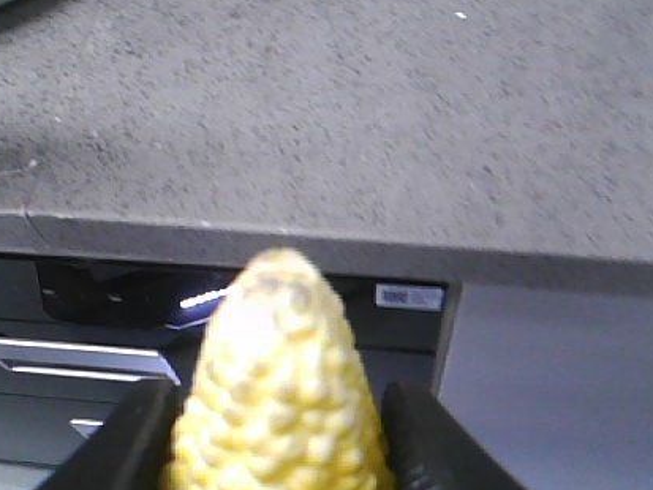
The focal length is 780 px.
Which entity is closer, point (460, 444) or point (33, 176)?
point (460, 444)

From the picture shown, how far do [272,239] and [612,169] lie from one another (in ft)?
0.551

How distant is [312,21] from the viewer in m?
0.446

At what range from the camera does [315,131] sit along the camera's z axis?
0.408 meters

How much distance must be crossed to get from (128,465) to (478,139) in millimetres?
336

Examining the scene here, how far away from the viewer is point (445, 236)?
0.374 m

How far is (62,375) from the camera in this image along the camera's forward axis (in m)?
0.711

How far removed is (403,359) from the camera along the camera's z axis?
1.879 ft

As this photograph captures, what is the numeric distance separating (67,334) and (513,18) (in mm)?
408

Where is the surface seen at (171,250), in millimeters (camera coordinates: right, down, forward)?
(-82, 3, 407)

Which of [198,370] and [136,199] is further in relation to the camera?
[136,199]

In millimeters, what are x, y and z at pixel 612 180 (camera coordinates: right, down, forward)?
(137, -31, 383)

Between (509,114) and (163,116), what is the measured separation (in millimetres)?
183

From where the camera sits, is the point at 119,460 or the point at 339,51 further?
the point at 339,51

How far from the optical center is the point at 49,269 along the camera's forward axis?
0.504 m

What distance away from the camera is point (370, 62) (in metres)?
0.429

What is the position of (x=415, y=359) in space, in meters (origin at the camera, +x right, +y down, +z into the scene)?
(0.064, 0.083, 0.571)

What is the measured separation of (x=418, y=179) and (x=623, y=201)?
3.78 inches

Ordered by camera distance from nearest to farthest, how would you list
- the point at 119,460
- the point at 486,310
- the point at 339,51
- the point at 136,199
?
the point at 119,460 → the point at 136,199 → the point at 339,51 → the point at 486,310

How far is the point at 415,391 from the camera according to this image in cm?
11.4

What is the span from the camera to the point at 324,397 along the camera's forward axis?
8.8cm

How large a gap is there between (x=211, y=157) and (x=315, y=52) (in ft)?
0.287

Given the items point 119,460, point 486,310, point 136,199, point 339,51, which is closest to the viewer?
point 119,460
